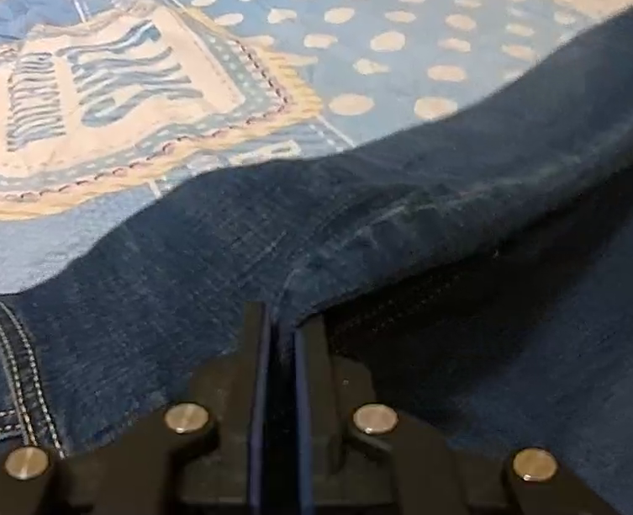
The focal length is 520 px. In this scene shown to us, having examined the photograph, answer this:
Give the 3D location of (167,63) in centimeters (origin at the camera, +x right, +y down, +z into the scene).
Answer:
(-12.8, -16.6, 40.9)

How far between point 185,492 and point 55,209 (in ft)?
0.877

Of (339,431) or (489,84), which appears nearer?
(339,431)

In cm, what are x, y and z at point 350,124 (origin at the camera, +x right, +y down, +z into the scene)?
(2.4, -8.9, 33.9)

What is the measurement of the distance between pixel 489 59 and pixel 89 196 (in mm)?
333

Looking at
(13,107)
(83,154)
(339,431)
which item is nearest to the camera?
(339,431)

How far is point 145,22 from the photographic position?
1.547 feet

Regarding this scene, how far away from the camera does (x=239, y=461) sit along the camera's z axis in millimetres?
74

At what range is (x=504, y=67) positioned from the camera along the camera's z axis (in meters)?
0.388

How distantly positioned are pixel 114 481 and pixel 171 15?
1.684 feet

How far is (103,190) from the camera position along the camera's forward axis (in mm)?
299

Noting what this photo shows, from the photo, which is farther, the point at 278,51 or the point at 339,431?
the point at 278,51

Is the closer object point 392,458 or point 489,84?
point 392,458

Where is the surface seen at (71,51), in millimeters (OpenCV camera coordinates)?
(-243, -199, 438)

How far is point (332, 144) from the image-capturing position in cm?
32.6

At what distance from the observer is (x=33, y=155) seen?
32.5cm

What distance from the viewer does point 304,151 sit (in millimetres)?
322

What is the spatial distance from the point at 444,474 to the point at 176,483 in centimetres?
3.9

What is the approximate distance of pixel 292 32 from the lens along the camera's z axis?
17.50 inches

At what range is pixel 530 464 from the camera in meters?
0.070

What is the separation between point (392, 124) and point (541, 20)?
0.272 metres

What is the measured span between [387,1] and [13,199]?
409 mm

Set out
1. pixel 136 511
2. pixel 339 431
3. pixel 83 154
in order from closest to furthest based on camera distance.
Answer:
pixel 136 511, pixel 339 431, pixel 83 154
